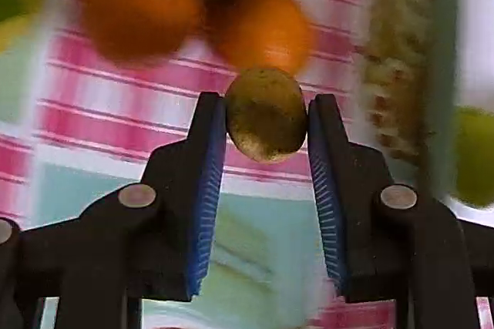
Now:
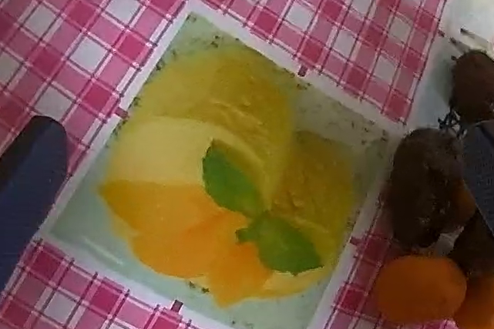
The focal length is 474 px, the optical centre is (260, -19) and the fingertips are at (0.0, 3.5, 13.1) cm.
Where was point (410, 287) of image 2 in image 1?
[112, 10]
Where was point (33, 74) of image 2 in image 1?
out of view
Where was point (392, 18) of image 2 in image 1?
out of view
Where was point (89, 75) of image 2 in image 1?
out of view
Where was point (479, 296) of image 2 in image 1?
[239, 21]
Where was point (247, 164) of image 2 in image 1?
out of view
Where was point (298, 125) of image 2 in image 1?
out of view
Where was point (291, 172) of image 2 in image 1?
out of view
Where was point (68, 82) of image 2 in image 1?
out of view
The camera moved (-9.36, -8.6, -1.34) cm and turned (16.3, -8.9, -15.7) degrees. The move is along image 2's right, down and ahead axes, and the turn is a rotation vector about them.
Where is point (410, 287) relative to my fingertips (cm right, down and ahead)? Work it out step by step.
Match in image 1: (112, 10)
Lens distortion: too large to triangulate
Depth by eye ≈ 15.5 cm
Right of the camera ≈ 6.1 cm
Down from the camera ≈ 12.3 cm
From the fingertips = (right, down, depth) − fingertips = (6.1, 12.3, 15.5) − (0.0, 3.5, 13.1) = (6.1, 8.8, 2.4) cm
Between the fingers? no
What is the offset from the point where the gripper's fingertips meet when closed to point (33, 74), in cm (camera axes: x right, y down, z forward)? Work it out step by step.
Match in image 1: out of view, so can't triangulate
Depth by eye ≈ 17.5 cm
Right of the camera ≈ -9.3 cm
Down from the camera ≈ 3.8 cm
From the fingertips = (right, down, depth) − fingertips = (-9.3, 3.8, 17.5) − (0.0, 3.5, 13.1) = (-9.3, 0.3, 4.4) cm
Between the fingers? no
